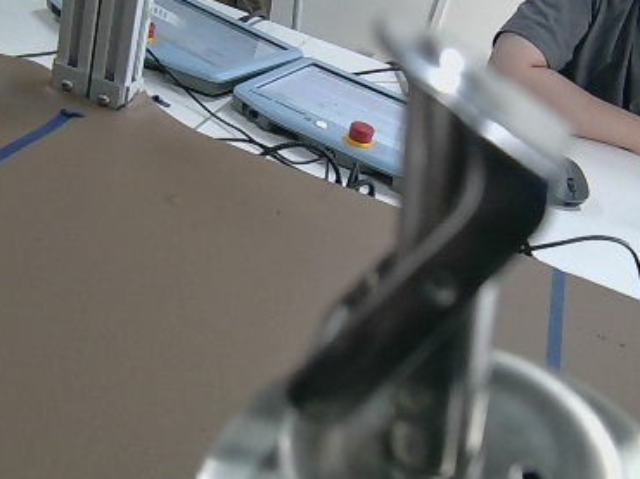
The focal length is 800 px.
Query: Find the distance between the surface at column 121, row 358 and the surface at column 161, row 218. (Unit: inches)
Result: 6 in.
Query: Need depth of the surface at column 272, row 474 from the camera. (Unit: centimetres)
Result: 17 cm.
